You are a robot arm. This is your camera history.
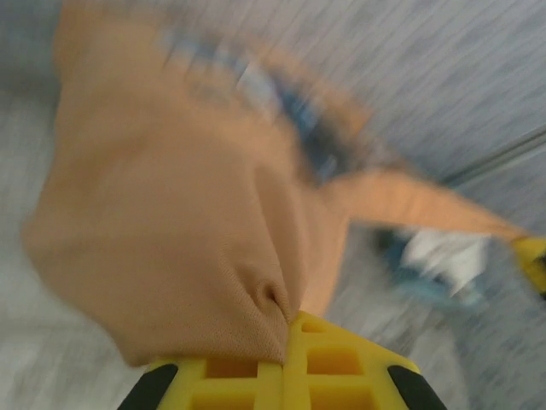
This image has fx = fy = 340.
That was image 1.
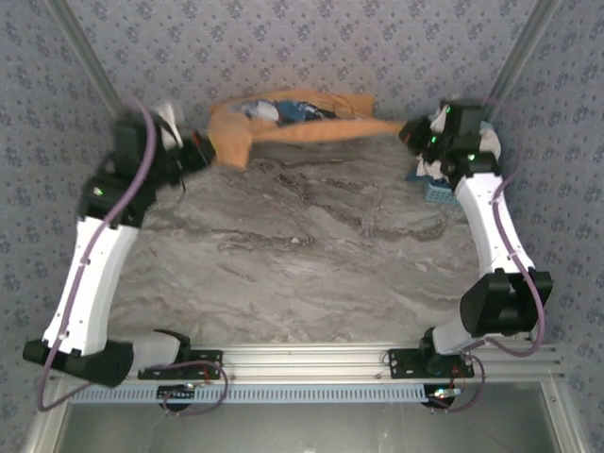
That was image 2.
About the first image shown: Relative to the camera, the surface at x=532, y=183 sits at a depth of 75.3cm.
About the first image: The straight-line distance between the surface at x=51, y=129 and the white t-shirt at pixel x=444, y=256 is 73.0cm.
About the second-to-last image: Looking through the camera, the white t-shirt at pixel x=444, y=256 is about 68.8cm away.
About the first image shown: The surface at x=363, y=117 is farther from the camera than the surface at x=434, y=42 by 15.1cm.
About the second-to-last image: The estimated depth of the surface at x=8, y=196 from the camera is 40.3cm.
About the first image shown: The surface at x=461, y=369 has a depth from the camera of 74.6cm.
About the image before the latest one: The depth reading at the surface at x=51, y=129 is 46.3cm.
